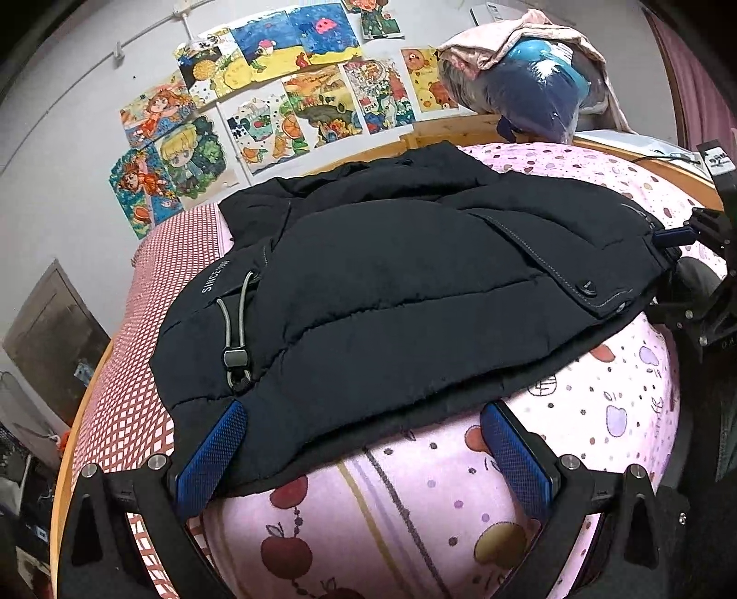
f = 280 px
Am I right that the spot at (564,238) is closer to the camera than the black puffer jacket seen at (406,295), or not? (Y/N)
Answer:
N
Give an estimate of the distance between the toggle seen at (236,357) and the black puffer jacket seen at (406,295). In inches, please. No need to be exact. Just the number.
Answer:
3
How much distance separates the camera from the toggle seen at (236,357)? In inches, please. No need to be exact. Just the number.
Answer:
5
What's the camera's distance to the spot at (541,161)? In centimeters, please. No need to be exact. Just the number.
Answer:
36
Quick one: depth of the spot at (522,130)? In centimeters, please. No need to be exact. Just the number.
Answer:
53
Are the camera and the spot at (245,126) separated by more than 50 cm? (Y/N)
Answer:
Y
